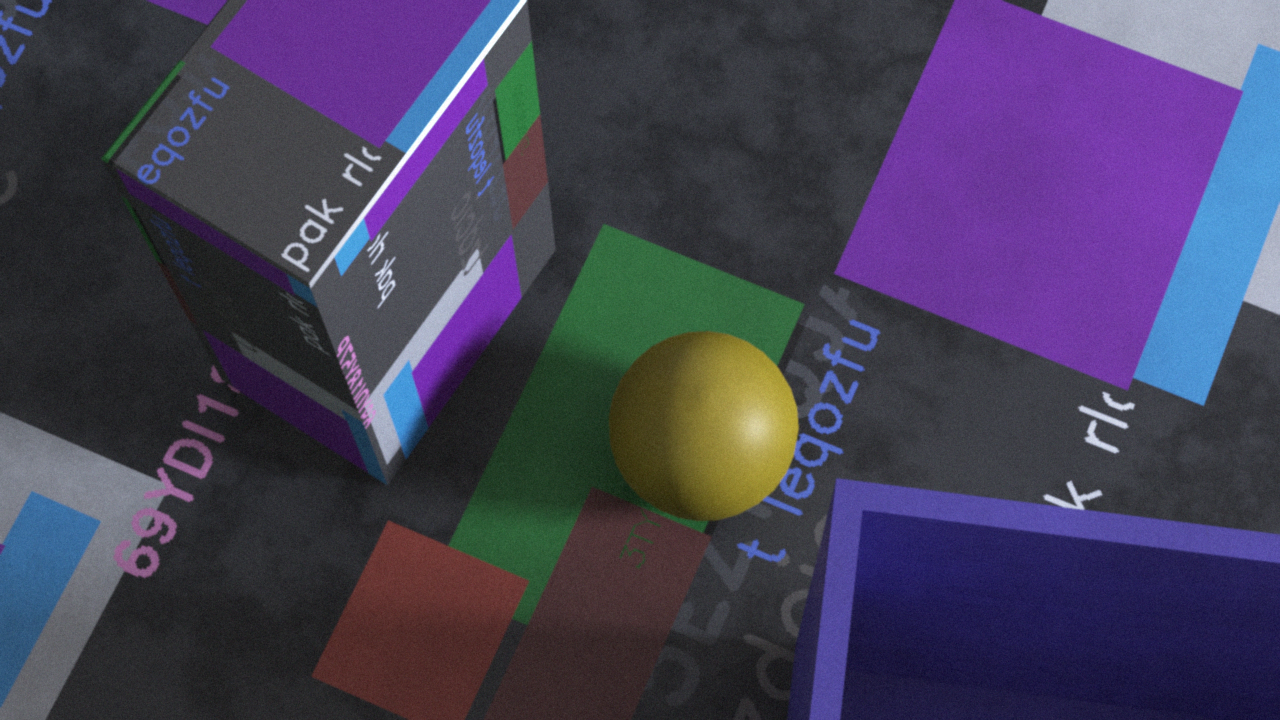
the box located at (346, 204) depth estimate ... 21.8 in
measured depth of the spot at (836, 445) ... 27.8 in
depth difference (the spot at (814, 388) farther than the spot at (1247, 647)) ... 4.8 in
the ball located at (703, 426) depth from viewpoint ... 25.6 in
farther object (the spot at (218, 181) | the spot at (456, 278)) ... the spot at (456, 278)
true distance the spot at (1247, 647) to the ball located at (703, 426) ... 6.4 in
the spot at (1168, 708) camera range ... 26.3 in
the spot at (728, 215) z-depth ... 28.8 in
